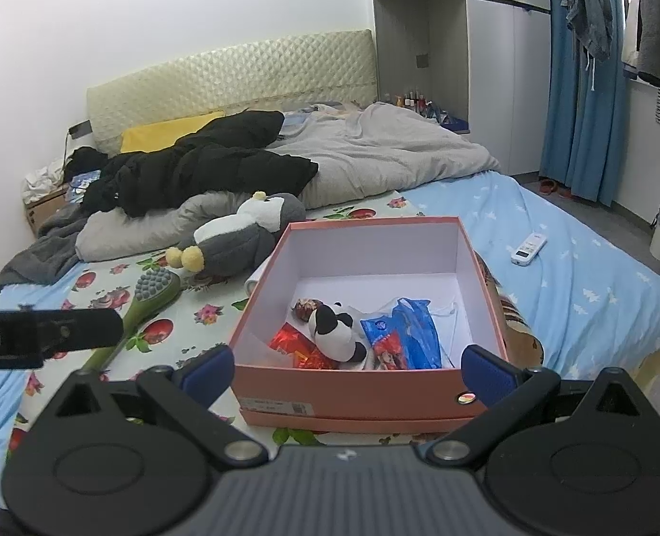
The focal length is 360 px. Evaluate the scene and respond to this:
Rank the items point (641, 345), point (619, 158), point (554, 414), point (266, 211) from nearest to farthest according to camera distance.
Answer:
point (554, 414) < point (641, 345) < point (266, 211) < point (619, 158)

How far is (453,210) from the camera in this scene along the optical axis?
2.781 feet

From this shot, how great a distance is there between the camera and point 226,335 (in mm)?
585

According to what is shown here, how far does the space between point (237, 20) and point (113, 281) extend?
178.5 cm

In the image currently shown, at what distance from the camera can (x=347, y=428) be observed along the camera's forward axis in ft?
1.298

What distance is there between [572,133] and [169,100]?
2.619 m

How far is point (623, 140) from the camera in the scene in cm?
156.7

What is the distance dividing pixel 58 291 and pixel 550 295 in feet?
3.759

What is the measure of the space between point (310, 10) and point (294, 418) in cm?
222.6

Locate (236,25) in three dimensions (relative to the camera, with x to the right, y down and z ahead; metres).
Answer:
(-0.583, -1.449, 1.714)

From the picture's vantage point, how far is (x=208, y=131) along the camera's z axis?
109.8 centimetres

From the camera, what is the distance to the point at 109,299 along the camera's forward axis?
0.702 metres

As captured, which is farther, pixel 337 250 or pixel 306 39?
pixel 306 39

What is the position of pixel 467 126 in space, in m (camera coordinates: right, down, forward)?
(0.819, -0.857, 1.908)

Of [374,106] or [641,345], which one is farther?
[374,106]

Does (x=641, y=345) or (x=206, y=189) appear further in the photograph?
(x=206, y=189)

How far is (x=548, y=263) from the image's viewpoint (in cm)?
61.7

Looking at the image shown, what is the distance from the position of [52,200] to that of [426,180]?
6.368ft

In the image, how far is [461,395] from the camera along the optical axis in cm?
34.0

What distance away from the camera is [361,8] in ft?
5.954

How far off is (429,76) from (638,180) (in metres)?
1.577

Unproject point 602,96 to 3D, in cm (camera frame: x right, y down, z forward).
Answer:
(163.7, -104.4, 148.2)

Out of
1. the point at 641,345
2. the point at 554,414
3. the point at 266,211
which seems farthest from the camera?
the point at 266,211
